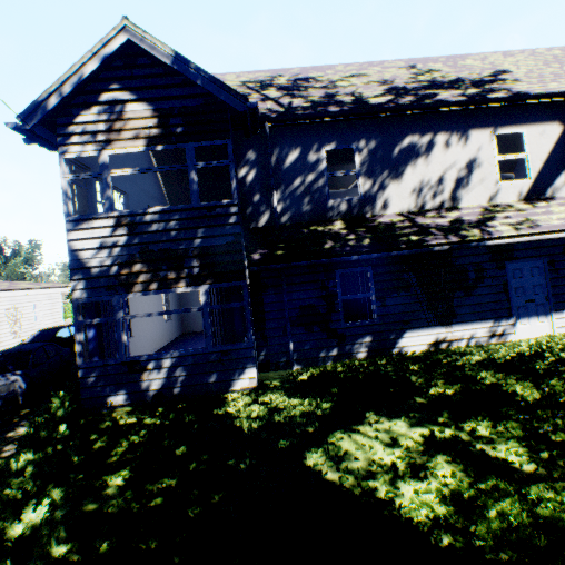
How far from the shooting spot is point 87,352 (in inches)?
384

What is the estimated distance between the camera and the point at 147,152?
16.4 m

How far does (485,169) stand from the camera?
395 inches

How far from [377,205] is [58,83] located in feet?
27.4

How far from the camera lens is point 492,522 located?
13.3 feet

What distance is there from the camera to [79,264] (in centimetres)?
856

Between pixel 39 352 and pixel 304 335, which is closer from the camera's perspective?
pixel 304 335

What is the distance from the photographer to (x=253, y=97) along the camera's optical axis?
11252mm

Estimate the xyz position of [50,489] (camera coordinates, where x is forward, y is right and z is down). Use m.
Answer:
(5.27, -3.27, 2.91)

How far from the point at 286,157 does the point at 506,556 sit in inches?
354

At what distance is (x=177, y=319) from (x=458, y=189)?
574 inches

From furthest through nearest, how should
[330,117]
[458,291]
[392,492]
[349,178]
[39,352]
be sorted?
1. [349,178]
2. [39,352]
3. [458,291]
4. [330,117]
5. [392,492]

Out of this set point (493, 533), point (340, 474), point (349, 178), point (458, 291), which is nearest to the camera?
point (493, 533)

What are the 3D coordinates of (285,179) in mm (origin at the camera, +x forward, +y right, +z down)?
(9825, 80, -2904)

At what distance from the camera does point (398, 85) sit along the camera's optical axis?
11.4 metres

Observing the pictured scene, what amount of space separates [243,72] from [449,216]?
10723mm

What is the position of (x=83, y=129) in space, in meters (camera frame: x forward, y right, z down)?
(8.48, -4.81, -3.72)

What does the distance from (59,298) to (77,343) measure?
2045 cm

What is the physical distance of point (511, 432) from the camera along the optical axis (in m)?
5.59

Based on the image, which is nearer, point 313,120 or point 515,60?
point 313,120

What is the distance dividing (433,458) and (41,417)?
7720mm

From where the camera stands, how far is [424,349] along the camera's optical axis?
10.1m

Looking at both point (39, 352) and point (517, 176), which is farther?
point (517, 176)
